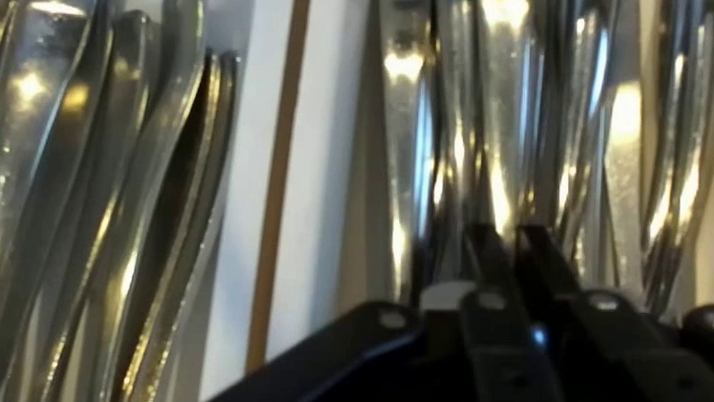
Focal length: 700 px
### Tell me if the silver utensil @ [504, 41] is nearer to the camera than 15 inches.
Yes

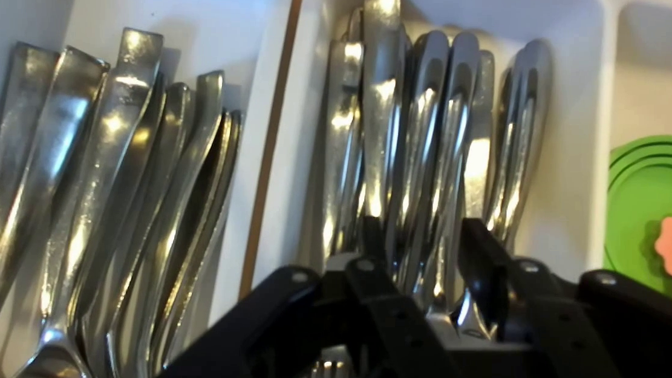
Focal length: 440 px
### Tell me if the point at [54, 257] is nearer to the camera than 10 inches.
Yes

